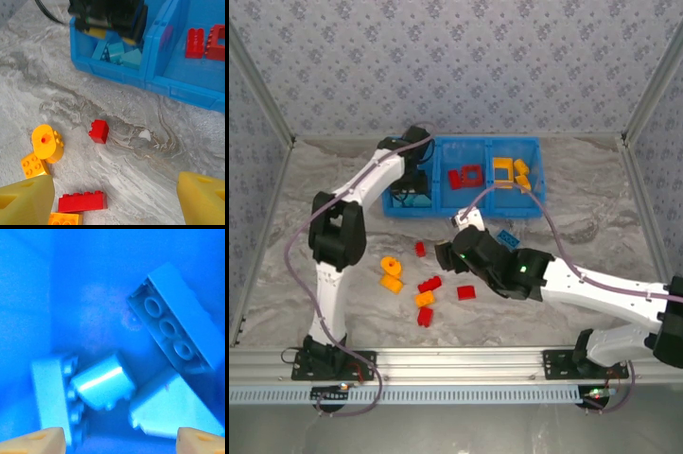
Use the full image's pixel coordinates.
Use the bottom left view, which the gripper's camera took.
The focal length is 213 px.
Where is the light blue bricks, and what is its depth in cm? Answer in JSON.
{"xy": [104, 383], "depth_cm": 12.9}
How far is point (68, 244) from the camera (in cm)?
14.7
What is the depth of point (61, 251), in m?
0.148
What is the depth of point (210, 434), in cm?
8.0
